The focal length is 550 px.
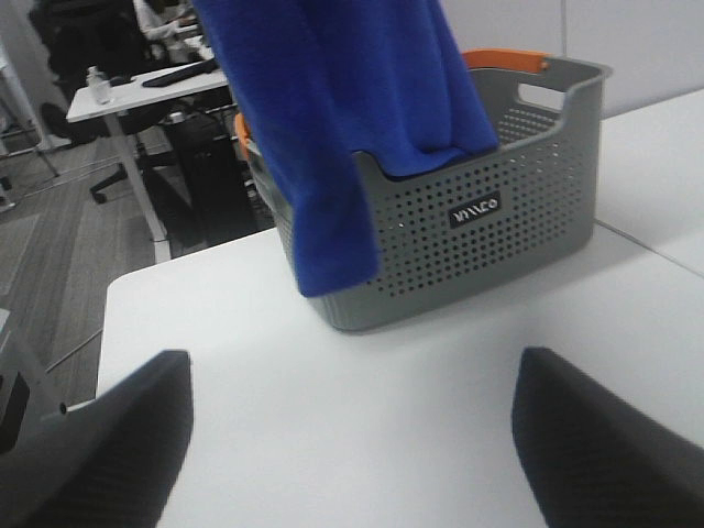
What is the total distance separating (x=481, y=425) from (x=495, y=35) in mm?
522

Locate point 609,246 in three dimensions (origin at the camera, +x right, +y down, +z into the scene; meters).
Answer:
(0.217, 0.002, 0.466)

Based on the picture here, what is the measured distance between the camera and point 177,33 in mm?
1854

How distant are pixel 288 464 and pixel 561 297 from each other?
9.39 inches

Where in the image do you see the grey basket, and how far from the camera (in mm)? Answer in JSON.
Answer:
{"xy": [484, 253], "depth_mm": 458}

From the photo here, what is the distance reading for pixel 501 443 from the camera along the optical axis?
1.113ft

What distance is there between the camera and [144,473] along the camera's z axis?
0.314ft

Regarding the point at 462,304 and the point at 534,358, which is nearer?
the point at 534,358

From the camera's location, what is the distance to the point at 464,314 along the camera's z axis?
1.421 feet

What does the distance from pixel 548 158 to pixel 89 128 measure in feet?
5.56

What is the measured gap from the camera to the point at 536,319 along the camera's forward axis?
41.6 cm

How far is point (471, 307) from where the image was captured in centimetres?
43.7

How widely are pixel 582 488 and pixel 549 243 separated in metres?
0.40

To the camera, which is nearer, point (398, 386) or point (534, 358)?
point (534, 358)

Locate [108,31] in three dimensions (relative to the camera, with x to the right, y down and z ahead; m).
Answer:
(-0.852, -0.748, 1.944)

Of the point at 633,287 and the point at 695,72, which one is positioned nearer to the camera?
the point at 633,287

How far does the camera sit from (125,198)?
2.30 meters

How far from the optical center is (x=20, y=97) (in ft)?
9.63
